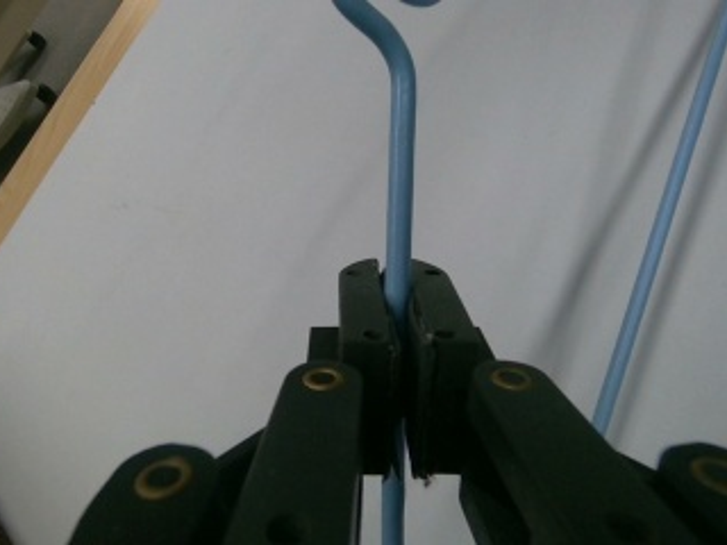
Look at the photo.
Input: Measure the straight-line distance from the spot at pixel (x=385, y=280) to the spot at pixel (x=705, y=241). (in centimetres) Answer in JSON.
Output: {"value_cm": 12.3}
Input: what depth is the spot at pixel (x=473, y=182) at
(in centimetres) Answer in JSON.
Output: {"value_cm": 20.0}
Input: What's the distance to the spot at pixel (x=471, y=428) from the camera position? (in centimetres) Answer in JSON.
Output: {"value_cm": 7.8}
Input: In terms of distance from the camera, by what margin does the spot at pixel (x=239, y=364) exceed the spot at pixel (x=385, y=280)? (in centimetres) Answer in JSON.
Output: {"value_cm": 12.0}
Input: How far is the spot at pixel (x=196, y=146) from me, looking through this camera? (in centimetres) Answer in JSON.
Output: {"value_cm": 27.6}
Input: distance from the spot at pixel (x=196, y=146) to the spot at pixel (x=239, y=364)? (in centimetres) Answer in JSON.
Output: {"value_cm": 13.4}
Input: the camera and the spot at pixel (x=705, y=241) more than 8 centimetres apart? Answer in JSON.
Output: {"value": true}
